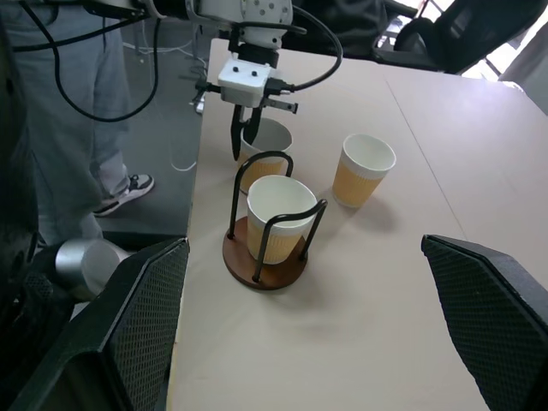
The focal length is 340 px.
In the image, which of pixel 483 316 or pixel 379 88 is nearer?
pixel 483 316

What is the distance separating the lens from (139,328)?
0.068m

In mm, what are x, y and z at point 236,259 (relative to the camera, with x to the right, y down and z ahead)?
(-38, 60, 386)

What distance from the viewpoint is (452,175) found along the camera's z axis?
557mm

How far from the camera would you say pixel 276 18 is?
13.93 inches

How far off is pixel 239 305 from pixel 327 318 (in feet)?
0.316

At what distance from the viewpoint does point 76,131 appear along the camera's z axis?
2.237 feet

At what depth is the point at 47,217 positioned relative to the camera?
0.805 metres

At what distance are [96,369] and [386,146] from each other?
449 mm

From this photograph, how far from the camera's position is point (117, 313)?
0.206 ft

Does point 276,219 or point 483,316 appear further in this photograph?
point 276,219

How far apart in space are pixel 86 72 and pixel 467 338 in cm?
74.5

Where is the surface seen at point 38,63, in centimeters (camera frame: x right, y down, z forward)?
(-38.2, -23.6, 54.9)

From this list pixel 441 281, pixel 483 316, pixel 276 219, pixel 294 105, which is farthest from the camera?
pixel 294 105

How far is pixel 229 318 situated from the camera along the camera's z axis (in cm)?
34.8

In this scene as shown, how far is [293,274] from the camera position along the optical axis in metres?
0.385

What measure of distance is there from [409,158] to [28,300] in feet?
1.832

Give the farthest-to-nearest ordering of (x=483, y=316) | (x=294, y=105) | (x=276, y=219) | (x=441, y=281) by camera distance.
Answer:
(x=294, y=105) → (x=276, y=219) → (x=441, y=281) → (x=483, y=316)

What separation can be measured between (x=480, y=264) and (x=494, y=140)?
70.5 centimetres

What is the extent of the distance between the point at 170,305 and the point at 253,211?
25.2 centimetres

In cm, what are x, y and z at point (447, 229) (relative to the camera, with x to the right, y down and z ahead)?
(25.3, 3.3, 47.8)

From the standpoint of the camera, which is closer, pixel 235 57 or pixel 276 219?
pixel 276 219

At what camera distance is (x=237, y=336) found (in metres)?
0.338
